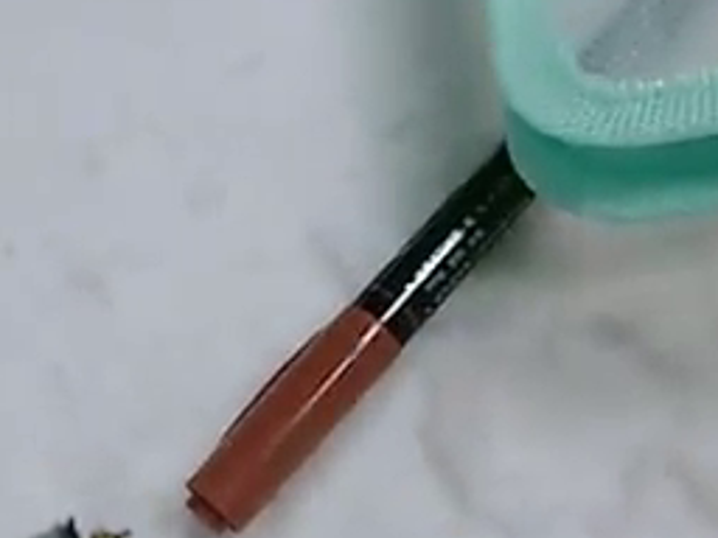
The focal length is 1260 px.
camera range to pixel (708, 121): 6.9 in
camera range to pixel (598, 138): 7.1 in
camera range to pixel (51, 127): 9.9 in
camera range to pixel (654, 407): 7.4 in
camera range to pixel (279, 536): 7.4 in
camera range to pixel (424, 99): 9.1 in
